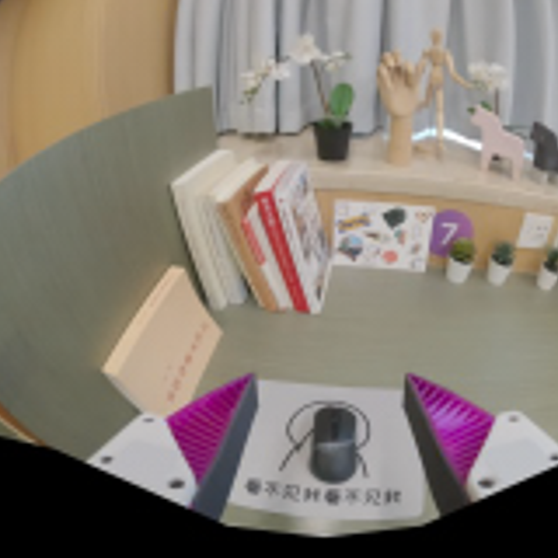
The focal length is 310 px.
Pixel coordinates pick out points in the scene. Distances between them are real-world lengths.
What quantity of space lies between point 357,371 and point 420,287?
0.24m

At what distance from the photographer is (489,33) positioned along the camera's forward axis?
493mm

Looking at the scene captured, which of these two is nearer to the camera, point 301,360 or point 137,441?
point 137,441

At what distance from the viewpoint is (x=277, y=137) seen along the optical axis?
2.623 feet

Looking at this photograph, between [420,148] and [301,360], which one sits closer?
[301,360]

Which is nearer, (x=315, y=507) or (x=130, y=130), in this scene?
(x=315, y=507)

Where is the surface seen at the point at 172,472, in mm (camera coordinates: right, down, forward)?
(-35, 59, 75)

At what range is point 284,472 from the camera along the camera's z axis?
1.114ft

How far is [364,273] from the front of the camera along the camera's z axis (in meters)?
0.63

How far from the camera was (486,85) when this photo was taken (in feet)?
1.46

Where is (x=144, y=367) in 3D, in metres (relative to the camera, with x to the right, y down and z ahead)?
(-0.182, 0.119, 0.368)

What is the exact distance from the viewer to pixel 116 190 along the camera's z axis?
1.076ft

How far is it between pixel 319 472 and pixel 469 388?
0.866 feet

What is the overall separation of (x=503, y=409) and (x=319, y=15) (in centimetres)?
102.6

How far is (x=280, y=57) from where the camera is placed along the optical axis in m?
0.67

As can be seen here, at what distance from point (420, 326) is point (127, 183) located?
0.52 meters

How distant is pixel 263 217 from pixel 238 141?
0.48 metres

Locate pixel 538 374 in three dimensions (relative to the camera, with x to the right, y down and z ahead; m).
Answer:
(0.437, 0.180, 0.362)

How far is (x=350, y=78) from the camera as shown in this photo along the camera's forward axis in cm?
68.0

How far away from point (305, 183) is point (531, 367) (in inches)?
21.31

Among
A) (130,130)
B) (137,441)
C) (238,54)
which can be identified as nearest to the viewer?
(137,441)

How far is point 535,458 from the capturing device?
0.05 m

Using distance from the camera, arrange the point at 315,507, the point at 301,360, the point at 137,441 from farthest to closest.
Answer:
the point at 301,360 → the point at 315,507 → the point at 137,441
